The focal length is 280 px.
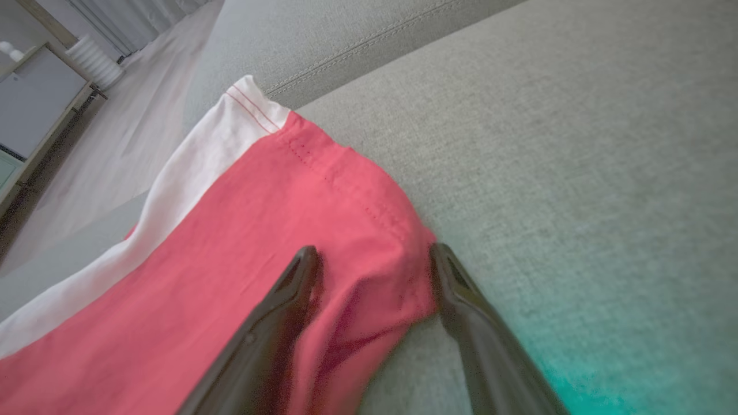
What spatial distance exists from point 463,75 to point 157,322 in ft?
0.616

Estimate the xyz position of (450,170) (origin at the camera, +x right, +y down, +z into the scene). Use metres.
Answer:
(0.033, -0.025, 0.116)

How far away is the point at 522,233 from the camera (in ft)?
0.300

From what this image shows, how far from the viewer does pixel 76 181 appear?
1486 millimetres

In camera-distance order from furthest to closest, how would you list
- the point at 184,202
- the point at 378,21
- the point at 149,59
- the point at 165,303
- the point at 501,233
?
the point at 149,59 > the point at 378,21 > the point at 184,202 > the point at 165,303 > the point at 501,233

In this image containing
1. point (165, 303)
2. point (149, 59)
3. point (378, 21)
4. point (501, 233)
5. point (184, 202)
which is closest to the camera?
point (501, 233)

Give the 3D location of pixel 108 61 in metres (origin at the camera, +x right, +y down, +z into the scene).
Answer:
(-2.210, -1.445, 2.294)

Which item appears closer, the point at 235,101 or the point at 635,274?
the point at 635,274

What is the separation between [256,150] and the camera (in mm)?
138

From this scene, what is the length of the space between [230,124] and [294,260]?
9.1cm

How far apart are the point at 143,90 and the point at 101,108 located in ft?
1.914

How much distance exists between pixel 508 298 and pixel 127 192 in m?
1.488

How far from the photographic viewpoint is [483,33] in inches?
6.79

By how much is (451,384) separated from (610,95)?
4.90 inches

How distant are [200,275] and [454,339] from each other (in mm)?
106

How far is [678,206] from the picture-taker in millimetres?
79

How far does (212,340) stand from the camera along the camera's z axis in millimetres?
103

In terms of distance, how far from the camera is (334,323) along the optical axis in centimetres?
7.9

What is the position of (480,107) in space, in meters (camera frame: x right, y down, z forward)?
(0.052, -0.058, 0.131)

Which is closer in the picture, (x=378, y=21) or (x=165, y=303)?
(x=165, y=303)

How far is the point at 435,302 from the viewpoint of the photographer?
0.088 meters

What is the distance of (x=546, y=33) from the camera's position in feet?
0.484

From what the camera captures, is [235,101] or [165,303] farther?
[235,101]
